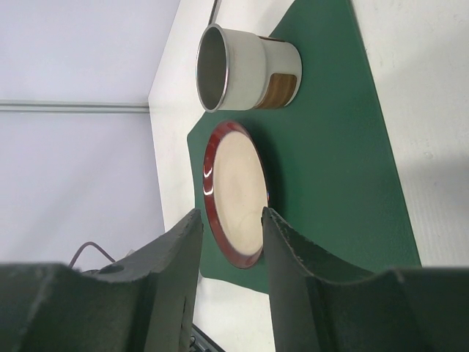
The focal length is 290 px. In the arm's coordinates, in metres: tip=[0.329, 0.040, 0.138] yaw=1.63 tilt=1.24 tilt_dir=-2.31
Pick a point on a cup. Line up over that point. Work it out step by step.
Cup: pixel (248, 71)
Going straight down, the gripper lands at: (390, 193)
Error right in the image ≈ -0.091 m
Error up in the image ≈ 0.095 m
Image right, in the arm's axes = (cos(yaw), sin(yaw)) = (cos(1.63), sin(1.63)) = (-0.059, 0.998)
Image up, in the arm's axes = (-sin(yaw), cos(yaw)) = (-0.998, -0.059)
Move = error right * image right + error up * image up = -0.091 * (-0.059, 0.998) + 0.095 * (-0.998, -0.059) = (-0.089, -0.096) m
New position = tip + move = (0.329, 0.040) + (-0.089, -0.096) = (0.240, -0.056) m
Length of the move = sqrt((-0.089)^2 + (-0.096)^2) = 0.131 m
Already lined up (within 0.02 m)? 0.131 >= 0.02, so no
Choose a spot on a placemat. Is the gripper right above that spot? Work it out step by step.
Placemat: pixel (325, 147)
Going straight down, the gripper lands at: (390, 193)
Error right in the image ≈ -0.066 m
Error up in the image ≈ 0.031 m
Image right, in the arm's axes = (cos(yaw), sin(yaw)) = (cos(1.63), sin(1.63)) = (-0.059, 0.998)
Image up, in the arm's axes = (-sin(yaw), cos(yaw)) = (-0.998, -0.059)
Move = error right * image right + error up * image up = -0.066 * (-0.059, 0.998) + 0.031 * (-0.998, -0.059) = (-0.027, -0.068) m
New position = tip + move = (0.329, 0.040) + (-0.027, -0.068) = (0.302, -0.028) m
Length of the move = sqrt((-0.027)^2 + (-0.068)^2) = 0.073 m
Lined up (within 0.02 m)? 0.073 >= 0.02, so no
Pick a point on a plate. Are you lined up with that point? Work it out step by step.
Plate: pixel (235, 186)
Going straight down, the gripper lands at: (390, 193)
Error right in the image ≈ -0.227 m
Error up in the image ≈ -0.029 m (measured in the arm's xy plane; from this camera angle, the point appears above the landing spot)
Image right, in the arm's axes = (cos(yaw), sin(yaw)) = (cos(1.63), sin(1.63)) = (-0.059, 0.998)
Image up, in the arm's axes = (-sin(yaw), cos(yaw)) = (-0.998, -0.059)
Move = error right * image right + error up * image up = -0.227 * (-0.059, 0.998) + (-0.029) * (-0.998, -0.059) = (0.042, -0.225) m
New position = tip + move = (0.329, 0.040) + (0.042, -0.225) = (0.371, -0.185) m
Length of the move = sqrt(0.042^2 + (-0.225)^2) = 0.229 m
Lined up (within 0.02 m)? 0.229 >= 0.02, so no
